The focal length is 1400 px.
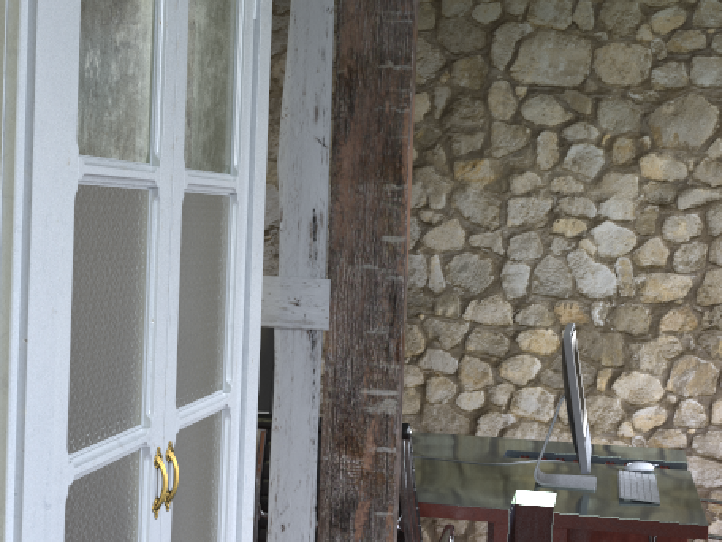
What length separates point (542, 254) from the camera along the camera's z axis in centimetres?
602

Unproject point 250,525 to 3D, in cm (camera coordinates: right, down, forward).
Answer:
(-24, 54, 299)

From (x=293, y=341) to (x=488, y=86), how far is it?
9.85ft

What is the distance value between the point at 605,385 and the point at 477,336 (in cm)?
58

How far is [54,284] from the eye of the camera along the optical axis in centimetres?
185

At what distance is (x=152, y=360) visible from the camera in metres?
2.33

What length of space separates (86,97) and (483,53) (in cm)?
419

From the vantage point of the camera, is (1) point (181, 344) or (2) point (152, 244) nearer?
(2) point (152, 244)

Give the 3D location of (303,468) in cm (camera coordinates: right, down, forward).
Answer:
(-14, 46, 328)

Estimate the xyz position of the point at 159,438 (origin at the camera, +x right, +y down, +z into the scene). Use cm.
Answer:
(-34, 28, 237)

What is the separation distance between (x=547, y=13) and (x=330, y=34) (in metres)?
2.93

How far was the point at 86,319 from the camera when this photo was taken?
6.72ft

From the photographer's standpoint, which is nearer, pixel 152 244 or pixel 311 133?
pixel 152 244

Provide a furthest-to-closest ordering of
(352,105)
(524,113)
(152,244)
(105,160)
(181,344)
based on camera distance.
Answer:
1. (524,113)
2. (352,105)
3. (181,344)
4. (152,244)
5. (105,160)

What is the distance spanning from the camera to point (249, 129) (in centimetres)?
287

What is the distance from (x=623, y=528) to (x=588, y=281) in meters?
2.19

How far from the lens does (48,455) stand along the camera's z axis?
186 centimetres

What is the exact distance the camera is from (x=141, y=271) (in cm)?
229

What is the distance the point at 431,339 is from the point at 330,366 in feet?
9.46

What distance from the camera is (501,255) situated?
6.06m

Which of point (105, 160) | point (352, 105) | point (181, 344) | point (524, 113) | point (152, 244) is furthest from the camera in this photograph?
point (524, 113)

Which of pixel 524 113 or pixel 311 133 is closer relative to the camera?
pixel 311 133

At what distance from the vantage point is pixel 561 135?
5.99 meters
